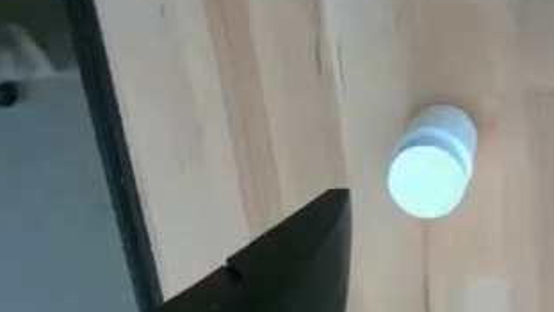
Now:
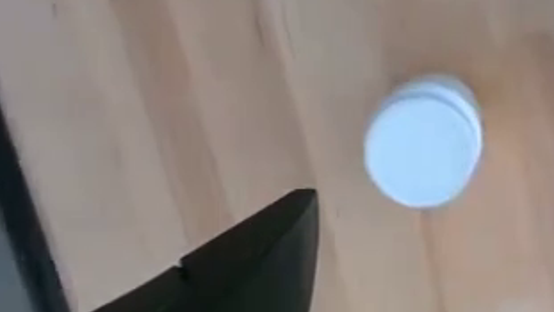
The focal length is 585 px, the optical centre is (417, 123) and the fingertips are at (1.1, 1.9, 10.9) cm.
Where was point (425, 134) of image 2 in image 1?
[431, 169]
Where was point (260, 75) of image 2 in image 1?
[315, 92]
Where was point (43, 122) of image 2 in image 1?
[146, 107]
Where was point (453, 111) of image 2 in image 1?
[452, 155]
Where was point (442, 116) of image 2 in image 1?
[444, 159]
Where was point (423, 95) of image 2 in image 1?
[433, 140]
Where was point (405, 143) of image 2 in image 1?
[417, 172]
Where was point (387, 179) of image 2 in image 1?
[401, 197]
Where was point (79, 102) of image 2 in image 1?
[173, 90]
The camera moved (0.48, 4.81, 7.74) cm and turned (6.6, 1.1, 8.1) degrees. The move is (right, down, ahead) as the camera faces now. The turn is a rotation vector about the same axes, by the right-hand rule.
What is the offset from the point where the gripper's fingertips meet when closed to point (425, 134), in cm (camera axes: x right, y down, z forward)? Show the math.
Same point in image 1: (431, 169)
Lens distortion: small
Corrected for the turn = (431, 169) rotated by (-6.6, -1.1, -8.1) degrees = (431, 236)
Parallax in y = 236 - 134 = 102 px
Pixels from centre = 236 - 123 = 113 px
Depth = (focal length × move down - pixels from centre × move ahead) / parallax = (585 × 4.81 - 113 × 7.74) / 102 = (2813.85 - 874.62) / 102 = 1939.23 / 102 = 19.0 cm
Right of the camera = (x - centre x) × depth / focal length = (425 - 417) × 19.0 / 585 = 0.3 cm
Down from the camera = (y - centre y) × depth / focal length = (134 - 123) × 19.0 / 585 = 0.4 cm
From the fingertips = (right, down, depth) - fingertips = (0.3, 0.4, 19.0) - (1.1, 1.9, 10.9) = (-0.8, -1.5, 8.1) cm
Between the fingers? no
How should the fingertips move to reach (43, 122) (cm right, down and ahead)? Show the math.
Same point in image 1: (146, 107)
Lens distortion: small
Corrected for the turn = (146, 107) rotated by (-6.6, -1.1, -8.1) degrees = (135, 214)
Parallax in x = 135 - 43 = 92 px
Pixels from centre = 135 - 417 = -282 px
Depth = (focal length × move right - pixels from centre × move ahead) / parallax = (585 × 0.48 - (-282) × 7.74) / 92 = (280.8 - (-2182.68)) / 92 = 2463.48 / 92 = 26.8 cm
Right of the camera ≈ -17.4 cm
Down from the camera ≈ 0.0 cm
From the fingertips = (right, down, depth) - fingertips = (-17.4, 0.0, 26.8) - (1.1, 1.9, 10.9) = (-18.5, -1.9, 15.9) cm
Between the fingers? no
